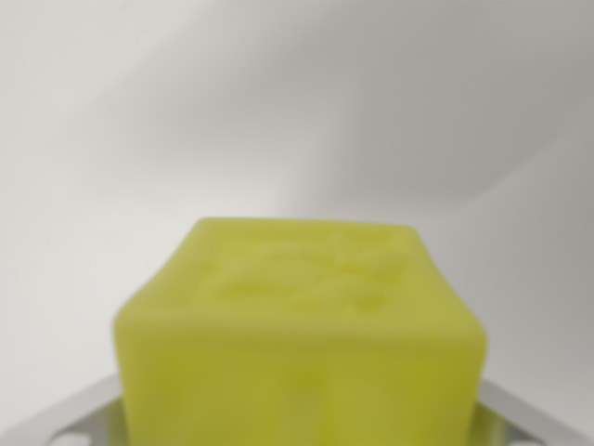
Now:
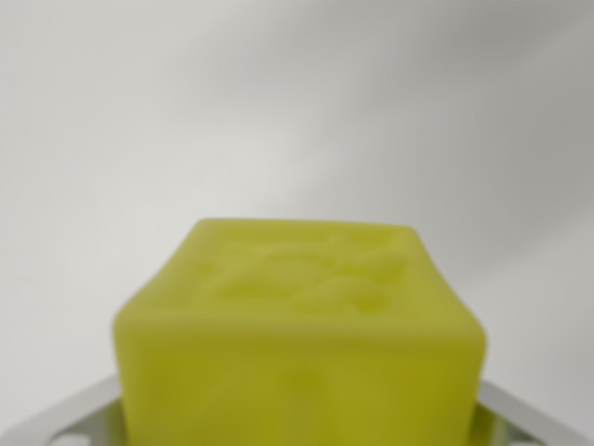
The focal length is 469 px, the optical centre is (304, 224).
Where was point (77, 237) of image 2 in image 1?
out of view
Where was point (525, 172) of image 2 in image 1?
out of view
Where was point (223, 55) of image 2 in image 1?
[159, 38]
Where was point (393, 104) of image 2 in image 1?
[452, 121]
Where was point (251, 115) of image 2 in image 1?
[211, 140]
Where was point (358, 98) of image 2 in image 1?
[392, 111]
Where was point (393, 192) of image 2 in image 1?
[448, 265]
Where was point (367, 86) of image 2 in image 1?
[407, 92]
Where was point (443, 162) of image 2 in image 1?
[531, 216]
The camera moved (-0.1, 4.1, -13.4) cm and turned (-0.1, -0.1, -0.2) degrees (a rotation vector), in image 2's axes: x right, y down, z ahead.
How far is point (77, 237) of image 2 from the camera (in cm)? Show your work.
In image 1: out of view, so can't triangulate
Estimated depth ≈ 35.8 cm
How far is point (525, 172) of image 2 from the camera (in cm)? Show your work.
In image 1: out of view, so can't triangulate
Estimated depth ≈ 33.8 cm
